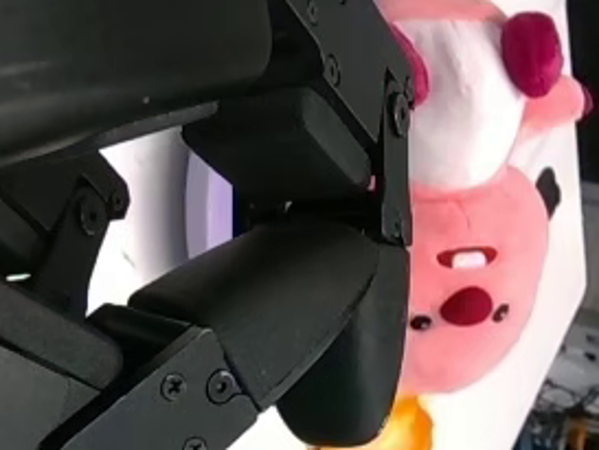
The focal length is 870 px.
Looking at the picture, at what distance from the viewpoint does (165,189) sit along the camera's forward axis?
13.96 inches

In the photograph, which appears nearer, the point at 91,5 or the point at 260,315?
the point at 91,5

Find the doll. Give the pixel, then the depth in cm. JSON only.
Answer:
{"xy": [461, 200], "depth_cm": 37.4}

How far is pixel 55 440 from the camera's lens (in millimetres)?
90

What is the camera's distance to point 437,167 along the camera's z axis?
365 mm

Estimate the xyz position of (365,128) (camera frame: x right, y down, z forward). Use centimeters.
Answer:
(1.0, -1.4, 13.2)

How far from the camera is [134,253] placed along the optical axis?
346mm

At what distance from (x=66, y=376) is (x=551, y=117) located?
1.186 feet

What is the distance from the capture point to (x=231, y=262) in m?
0.12

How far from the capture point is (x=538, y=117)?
41.0 cm

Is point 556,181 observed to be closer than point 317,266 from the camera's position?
No

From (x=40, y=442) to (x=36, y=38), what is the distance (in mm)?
44

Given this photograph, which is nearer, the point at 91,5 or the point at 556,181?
the point at 91,5

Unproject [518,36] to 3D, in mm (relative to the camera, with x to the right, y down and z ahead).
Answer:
(86, -73, 351)

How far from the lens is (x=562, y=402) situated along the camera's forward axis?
2.67m

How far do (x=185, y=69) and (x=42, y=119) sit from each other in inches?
0.65

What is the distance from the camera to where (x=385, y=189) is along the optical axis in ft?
0.46

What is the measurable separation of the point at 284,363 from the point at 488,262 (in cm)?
27.8
